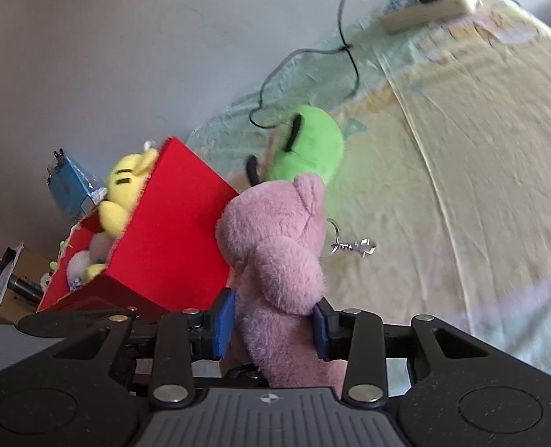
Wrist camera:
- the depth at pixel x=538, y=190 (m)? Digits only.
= 0.176
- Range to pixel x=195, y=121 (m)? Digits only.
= 0.831
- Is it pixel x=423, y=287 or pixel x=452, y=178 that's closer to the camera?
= pixel x=423, y=287
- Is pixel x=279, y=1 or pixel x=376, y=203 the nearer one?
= pixel x=376, y=203
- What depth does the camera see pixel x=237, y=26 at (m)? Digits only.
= 0.619
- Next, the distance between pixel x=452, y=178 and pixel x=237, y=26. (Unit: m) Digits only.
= 0.583
